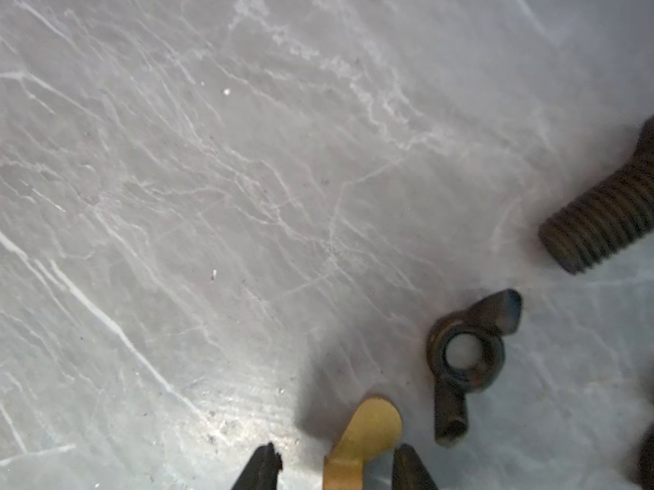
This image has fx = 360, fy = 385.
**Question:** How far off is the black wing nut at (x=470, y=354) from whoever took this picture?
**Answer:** ~100 mm.

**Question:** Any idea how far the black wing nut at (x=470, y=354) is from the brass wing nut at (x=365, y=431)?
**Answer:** ~37 mm.

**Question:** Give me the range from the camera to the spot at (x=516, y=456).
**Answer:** ~99 mm.

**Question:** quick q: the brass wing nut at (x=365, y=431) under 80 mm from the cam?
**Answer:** No.

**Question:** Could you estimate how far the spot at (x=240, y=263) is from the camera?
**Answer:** ~112 mm.

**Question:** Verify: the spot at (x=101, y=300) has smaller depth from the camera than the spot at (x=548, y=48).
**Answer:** No.

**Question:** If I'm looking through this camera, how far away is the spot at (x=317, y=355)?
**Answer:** ~109 mm.

